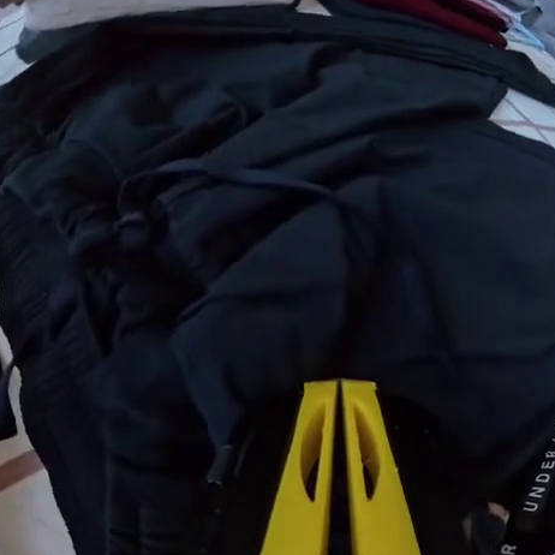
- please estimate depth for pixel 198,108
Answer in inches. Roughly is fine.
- Estimated at 12 in.
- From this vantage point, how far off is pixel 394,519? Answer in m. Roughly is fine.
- Maybe 0.06 m.
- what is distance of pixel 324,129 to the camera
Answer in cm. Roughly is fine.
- It's about 30 cm away.
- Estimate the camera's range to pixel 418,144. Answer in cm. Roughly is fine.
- Roughly 33 cm.
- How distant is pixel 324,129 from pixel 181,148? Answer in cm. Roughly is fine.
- 12 cm or so.
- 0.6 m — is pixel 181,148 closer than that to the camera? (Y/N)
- Y
